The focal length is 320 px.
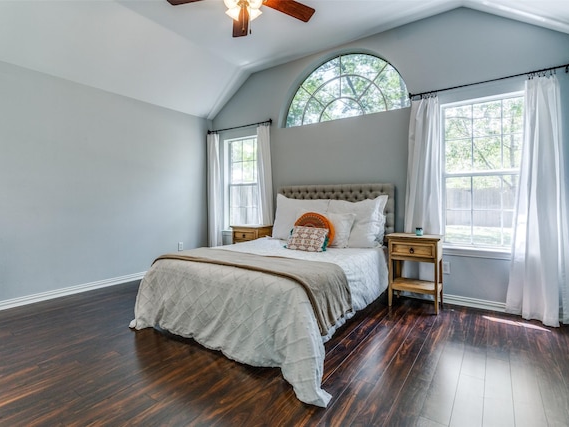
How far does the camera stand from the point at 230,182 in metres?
5.49

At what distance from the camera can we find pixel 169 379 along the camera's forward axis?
1.95 meters

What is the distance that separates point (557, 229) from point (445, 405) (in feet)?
6.92

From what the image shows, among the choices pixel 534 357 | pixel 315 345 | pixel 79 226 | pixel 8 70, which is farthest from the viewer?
pixel 79 226

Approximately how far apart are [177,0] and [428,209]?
3138mm

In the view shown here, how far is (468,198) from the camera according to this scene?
3.49 meters

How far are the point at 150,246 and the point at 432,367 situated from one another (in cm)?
395

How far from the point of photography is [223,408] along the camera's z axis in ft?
5.52

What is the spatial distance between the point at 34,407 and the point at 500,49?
466 centimetres

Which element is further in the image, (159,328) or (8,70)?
(8,70)

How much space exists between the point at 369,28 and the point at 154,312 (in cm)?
387

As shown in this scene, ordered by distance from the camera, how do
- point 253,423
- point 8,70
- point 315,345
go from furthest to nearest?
point 8,70, point 315,345, point 253,423

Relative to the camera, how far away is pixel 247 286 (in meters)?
2.19

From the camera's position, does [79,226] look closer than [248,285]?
No

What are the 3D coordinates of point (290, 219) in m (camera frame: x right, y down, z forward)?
(0.07, 0.07, 4.00)

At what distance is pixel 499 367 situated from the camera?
2162 mm

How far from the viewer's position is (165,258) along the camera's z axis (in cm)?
276

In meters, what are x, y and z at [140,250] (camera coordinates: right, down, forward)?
(-2.10, 0.54, 4.55)

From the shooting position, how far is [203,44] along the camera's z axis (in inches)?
164

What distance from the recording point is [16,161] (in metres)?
3.30

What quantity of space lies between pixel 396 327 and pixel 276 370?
1.29m

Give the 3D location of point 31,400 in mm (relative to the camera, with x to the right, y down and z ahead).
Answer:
(-1409, 1040, 1713)

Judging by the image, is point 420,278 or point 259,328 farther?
point 420,278
